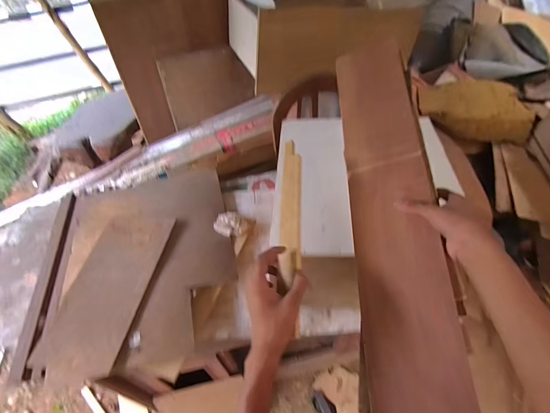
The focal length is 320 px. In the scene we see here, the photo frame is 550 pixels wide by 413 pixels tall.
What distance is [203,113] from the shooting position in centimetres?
184.9

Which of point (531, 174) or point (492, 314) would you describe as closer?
point (492, 314)

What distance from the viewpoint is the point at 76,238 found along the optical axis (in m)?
0.901

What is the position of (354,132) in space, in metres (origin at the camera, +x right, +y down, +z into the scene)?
(0.151, -0.137, 0.622)

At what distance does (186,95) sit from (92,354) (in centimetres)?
144.2

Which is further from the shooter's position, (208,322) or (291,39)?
(291,39)

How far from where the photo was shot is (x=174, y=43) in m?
1.591

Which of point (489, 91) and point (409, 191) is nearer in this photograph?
point (409, 191)

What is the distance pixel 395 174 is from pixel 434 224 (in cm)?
11.3

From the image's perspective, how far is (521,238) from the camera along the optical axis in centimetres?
105.3

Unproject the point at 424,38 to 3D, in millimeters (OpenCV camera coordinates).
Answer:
(704, -786, 1591)

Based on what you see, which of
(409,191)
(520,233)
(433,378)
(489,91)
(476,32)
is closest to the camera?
(433,378)

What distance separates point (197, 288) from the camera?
29.56 inches

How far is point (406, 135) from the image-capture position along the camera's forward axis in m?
0.565

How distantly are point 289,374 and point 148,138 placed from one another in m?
1.459

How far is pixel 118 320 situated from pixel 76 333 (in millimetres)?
94

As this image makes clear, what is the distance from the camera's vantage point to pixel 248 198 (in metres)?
1.015

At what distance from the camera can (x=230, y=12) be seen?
1.541 meters

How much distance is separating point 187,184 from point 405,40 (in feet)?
3.119

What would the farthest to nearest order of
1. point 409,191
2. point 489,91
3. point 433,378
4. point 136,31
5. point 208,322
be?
point 136,31 → point 489,91 → point 208,322 → point 409,191 → point 433,378

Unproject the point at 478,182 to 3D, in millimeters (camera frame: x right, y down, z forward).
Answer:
(643, -72, 1029)

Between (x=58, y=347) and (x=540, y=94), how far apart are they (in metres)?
1.800

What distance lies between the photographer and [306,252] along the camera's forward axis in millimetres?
595
